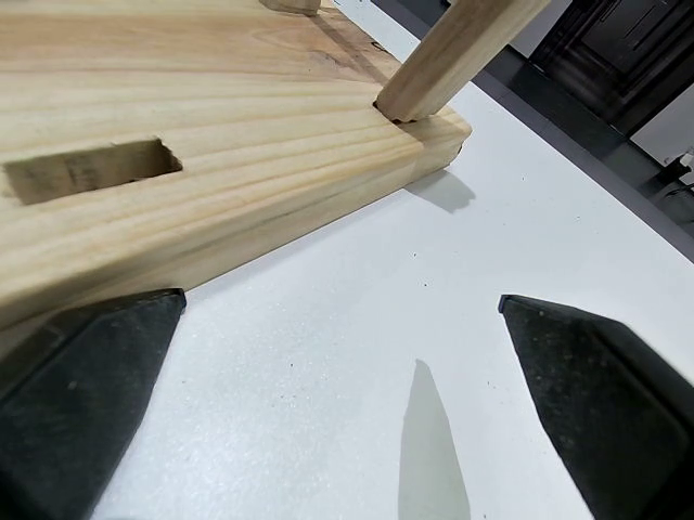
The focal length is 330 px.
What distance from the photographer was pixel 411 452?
0.331 ft

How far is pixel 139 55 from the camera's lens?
11.0 cm

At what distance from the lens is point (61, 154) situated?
0.257 feet

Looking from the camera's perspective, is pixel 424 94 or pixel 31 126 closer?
pixel 31 126

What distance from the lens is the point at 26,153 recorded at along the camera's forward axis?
75 mm

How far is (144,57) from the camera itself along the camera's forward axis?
0.365 ft

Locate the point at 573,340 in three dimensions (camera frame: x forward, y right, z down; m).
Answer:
(0.068, 0.047, 0.013)

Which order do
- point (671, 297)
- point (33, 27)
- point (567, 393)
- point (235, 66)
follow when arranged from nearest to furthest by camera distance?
point (567, 393)
point (33, 27)
point (235, 66)
point (671, 297)

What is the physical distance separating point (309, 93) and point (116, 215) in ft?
0.329

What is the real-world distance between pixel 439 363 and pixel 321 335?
47 millimetres

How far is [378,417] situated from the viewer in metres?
0.103

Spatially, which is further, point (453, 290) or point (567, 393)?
point (453, 290)

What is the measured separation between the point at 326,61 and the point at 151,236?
144mm

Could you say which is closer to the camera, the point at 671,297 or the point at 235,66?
the point at 235,66

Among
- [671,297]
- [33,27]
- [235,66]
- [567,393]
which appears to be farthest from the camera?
[671,297]

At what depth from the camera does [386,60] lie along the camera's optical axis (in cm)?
20.7

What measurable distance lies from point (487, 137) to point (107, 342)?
0.934 feet

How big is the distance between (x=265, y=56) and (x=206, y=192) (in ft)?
0.304

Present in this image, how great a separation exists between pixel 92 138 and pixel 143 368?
61 millimetres

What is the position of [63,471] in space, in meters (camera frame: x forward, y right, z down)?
(0.054, -0.047, 0.032)

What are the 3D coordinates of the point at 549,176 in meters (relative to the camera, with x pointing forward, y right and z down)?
(0.269, 0.166, -0.084)

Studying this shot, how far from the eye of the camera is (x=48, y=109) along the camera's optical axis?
84mm

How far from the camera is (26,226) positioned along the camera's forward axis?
0.067 m
